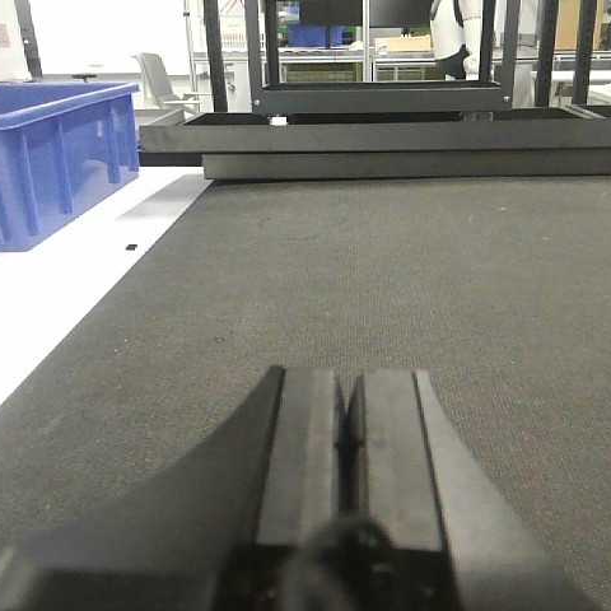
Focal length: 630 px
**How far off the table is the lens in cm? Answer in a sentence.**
The camera is at 21.2 centimeters.

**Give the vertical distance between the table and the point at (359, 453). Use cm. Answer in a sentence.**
Its height is 15.6 centimeters.

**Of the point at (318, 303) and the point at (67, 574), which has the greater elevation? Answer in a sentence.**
The point at (67, 574) is higher.

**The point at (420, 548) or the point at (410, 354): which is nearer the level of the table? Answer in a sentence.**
The point at (410, 354) is lower.

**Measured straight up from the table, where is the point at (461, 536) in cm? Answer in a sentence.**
Its height is 15.8 centimeters.

